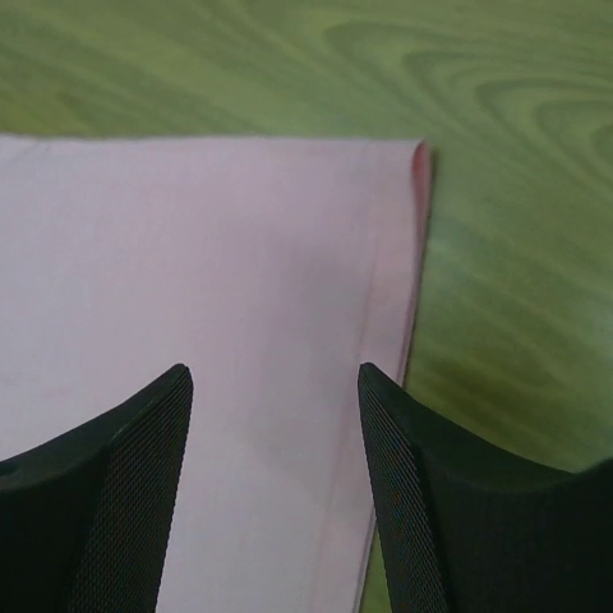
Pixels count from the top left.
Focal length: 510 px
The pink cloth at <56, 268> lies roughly 18.4 centimeters from the fingertips.
